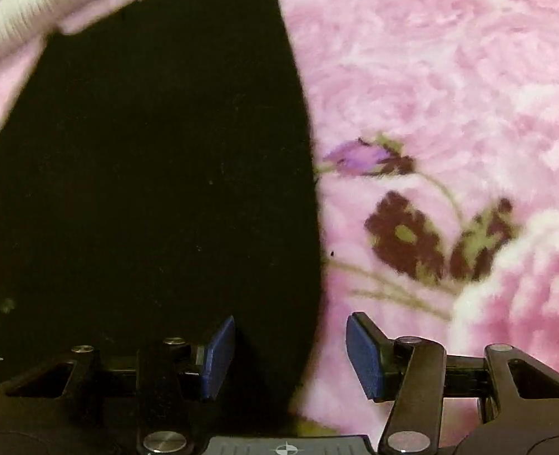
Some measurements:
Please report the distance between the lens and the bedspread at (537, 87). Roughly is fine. around 21 cm
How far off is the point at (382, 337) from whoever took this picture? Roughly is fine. around 11 cm
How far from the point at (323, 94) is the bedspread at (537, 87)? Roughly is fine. around 14 cm
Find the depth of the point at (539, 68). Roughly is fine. around 22 cm
